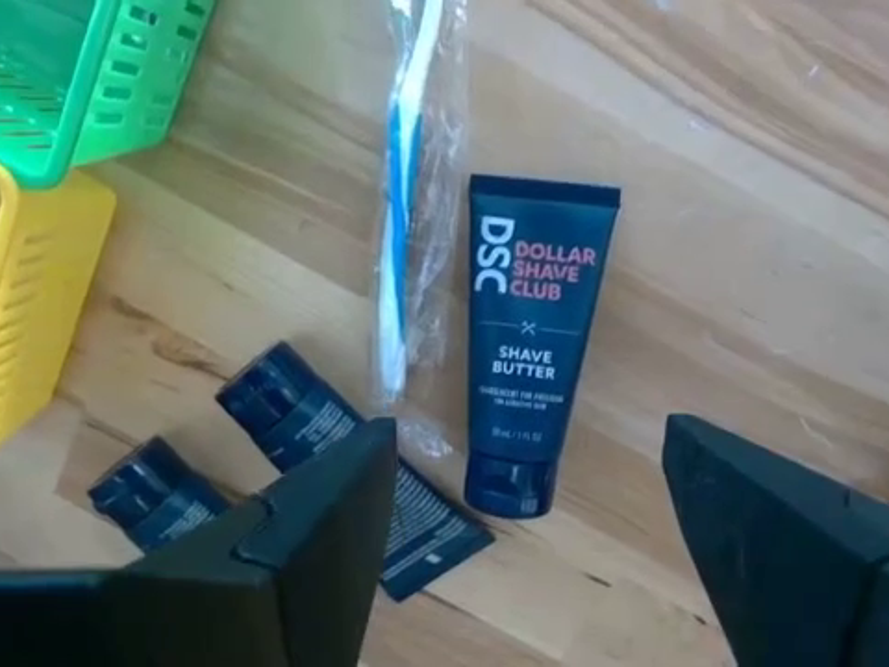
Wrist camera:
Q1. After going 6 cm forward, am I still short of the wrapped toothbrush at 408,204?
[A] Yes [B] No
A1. A

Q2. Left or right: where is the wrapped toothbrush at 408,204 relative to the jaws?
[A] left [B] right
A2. A

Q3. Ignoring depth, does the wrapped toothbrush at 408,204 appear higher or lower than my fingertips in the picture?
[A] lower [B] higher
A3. B

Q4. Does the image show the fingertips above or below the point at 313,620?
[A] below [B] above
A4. B

